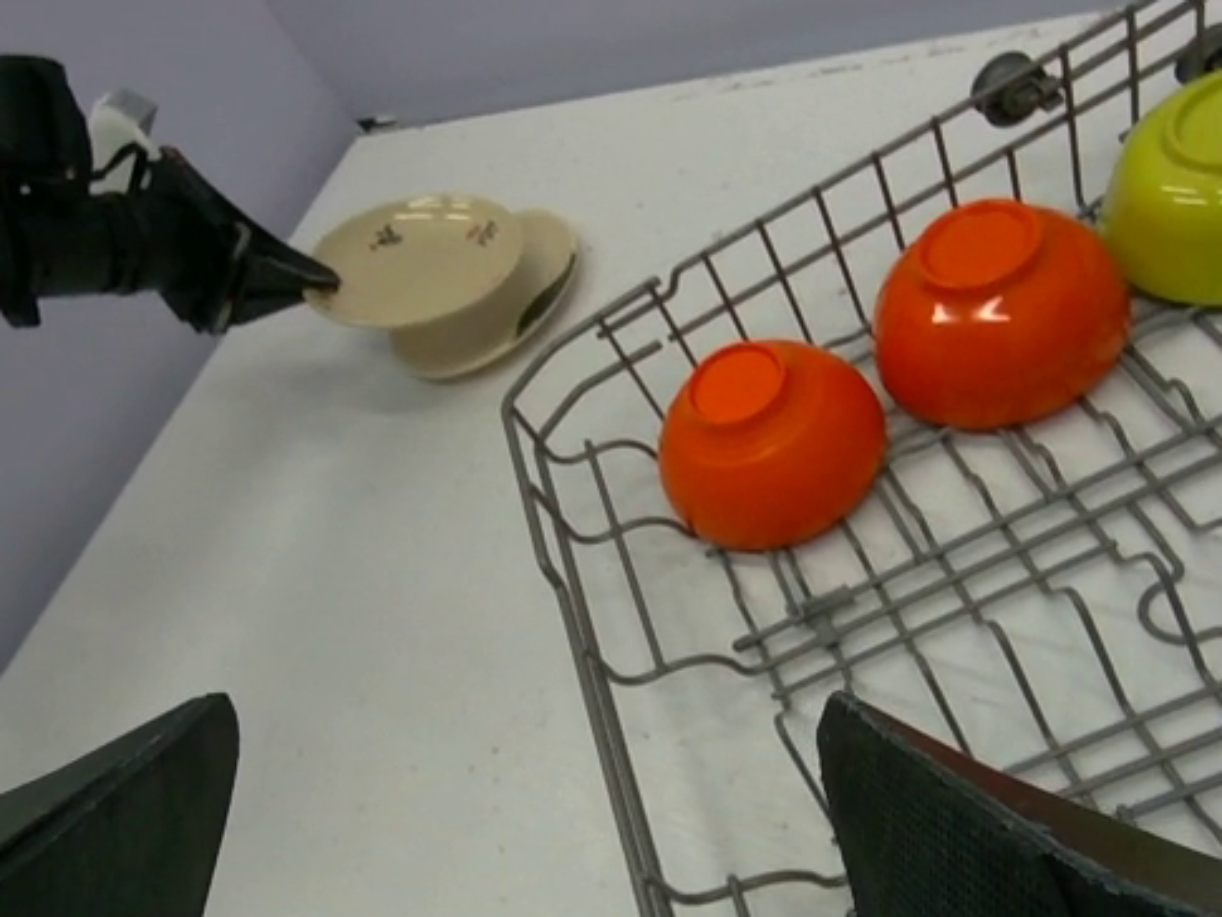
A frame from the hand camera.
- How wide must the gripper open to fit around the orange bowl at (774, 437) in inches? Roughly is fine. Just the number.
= 4
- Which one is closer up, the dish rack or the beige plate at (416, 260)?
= dish rack
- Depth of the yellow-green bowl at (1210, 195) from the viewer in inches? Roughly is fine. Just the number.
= 15
